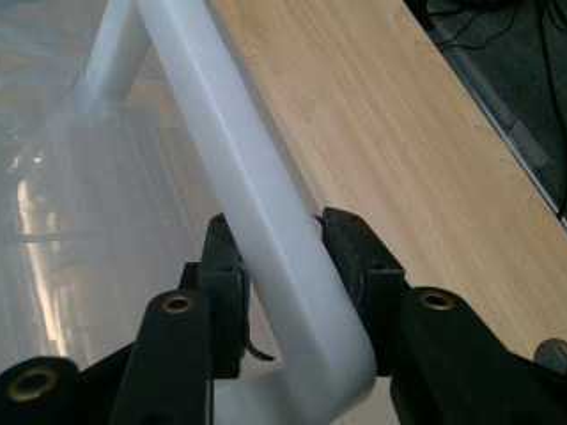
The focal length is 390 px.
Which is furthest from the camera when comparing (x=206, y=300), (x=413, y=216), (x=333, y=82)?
(x=333, y=82)

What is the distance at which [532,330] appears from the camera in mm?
354

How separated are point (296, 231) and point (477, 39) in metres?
1.578

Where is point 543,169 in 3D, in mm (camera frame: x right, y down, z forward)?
(781, -131, 1228)

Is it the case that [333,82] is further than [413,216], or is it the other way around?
[333,82]

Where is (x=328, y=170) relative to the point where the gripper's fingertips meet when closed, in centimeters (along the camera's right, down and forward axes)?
(4.4, -4.7, 26.9)

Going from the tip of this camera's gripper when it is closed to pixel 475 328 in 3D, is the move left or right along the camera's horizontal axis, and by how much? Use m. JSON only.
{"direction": "right", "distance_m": 0.032}

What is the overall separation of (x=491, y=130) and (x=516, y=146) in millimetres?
967

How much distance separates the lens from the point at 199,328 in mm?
63

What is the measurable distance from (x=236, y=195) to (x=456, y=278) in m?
0.325

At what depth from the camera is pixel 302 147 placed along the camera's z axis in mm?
386

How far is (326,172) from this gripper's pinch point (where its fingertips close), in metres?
0.275

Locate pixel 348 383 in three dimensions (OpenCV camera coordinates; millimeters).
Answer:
(12, 33, 76)

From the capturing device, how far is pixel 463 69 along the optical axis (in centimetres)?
132.9

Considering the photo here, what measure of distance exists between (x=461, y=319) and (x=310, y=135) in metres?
0.338

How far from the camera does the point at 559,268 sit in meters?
0.379

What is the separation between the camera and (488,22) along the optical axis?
1420mm

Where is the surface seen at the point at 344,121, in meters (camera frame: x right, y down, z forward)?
(0.062, -0.094, 0.405)

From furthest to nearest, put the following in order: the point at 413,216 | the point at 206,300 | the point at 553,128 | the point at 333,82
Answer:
1. the point at 553,128
2. the point at 333,82
3. the point at 413,216
4. the point at 206,300

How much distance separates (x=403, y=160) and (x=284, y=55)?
171mm

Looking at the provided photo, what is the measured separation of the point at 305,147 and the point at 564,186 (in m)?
1.155

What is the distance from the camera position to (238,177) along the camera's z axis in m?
0.089

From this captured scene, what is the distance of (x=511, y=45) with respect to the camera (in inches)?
54.93

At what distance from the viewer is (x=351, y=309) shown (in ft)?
0.270

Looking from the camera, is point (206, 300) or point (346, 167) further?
point (346, 167)

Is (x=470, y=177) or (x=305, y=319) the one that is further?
(x=470, y=177)

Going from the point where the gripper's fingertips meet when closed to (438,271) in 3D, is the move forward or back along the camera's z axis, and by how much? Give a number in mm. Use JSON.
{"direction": "forward", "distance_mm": 248}
